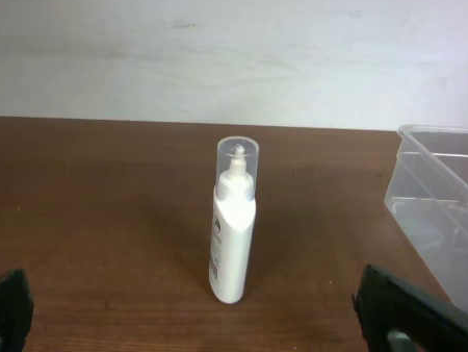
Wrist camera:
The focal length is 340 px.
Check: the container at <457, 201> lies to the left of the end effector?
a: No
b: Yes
a
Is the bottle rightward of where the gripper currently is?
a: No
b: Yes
b
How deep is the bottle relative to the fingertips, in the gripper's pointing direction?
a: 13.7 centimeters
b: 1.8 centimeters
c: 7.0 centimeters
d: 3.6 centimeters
a
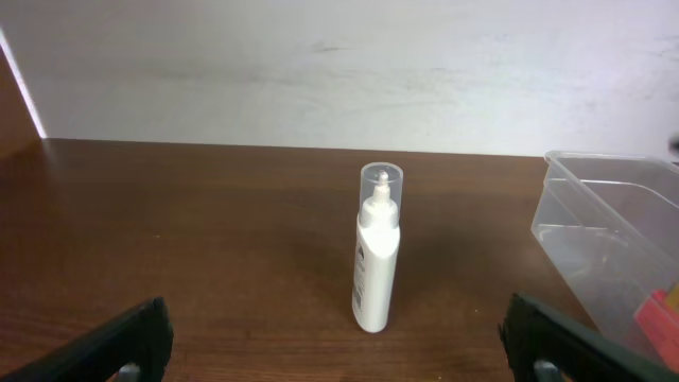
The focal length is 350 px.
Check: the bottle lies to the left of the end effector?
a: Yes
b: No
b
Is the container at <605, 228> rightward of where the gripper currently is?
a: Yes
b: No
a
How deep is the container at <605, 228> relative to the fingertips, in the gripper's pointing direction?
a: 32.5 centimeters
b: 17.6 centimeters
b
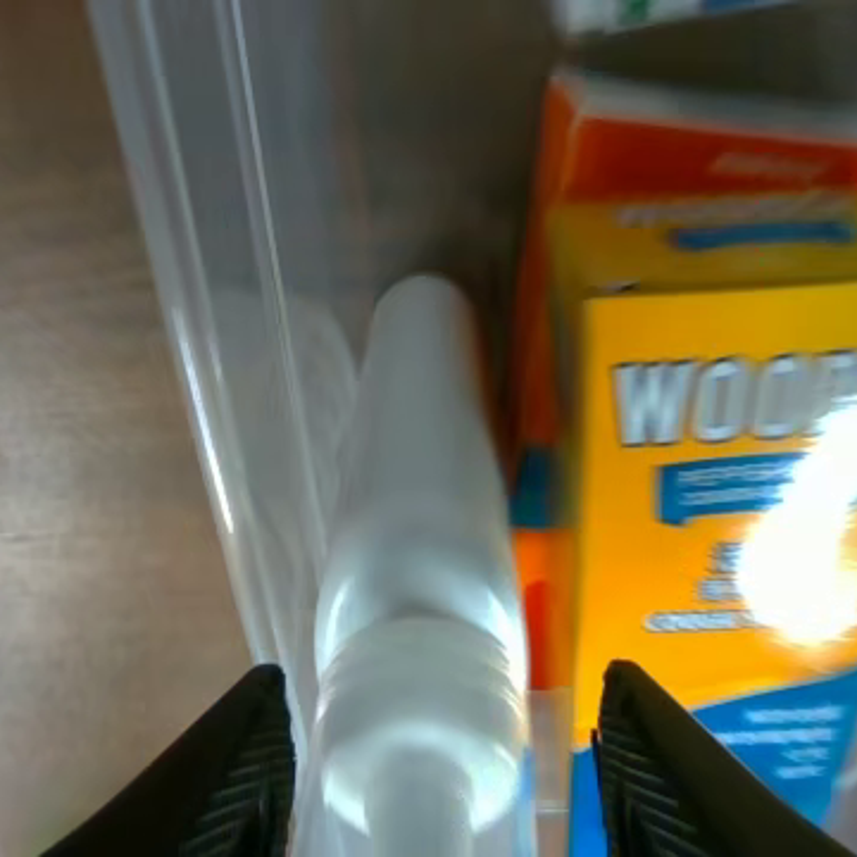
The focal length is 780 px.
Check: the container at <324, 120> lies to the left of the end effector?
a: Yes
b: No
a
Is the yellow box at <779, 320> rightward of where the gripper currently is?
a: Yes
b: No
a
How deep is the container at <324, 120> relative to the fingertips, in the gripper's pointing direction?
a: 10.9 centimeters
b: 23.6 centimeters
a
